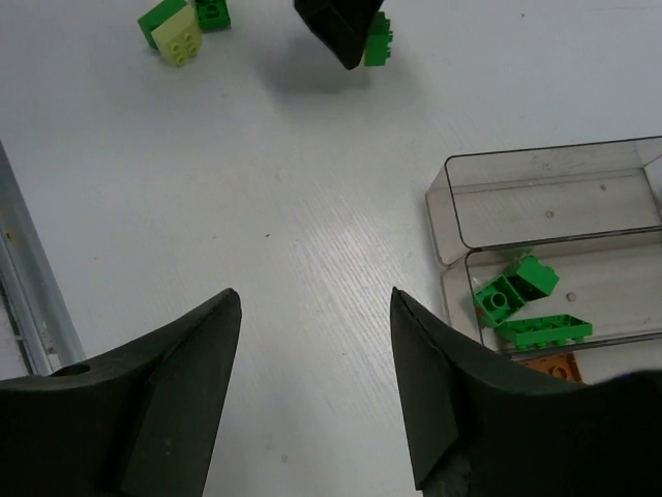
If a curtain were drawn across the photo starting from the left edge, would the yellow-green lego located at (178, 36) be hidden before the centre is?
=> yes
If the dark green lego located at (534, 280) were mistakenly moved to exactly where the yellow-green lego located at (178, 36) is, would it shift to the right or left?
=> left
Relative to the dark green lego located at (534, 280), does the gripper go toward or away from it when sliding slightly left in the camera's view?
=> away from
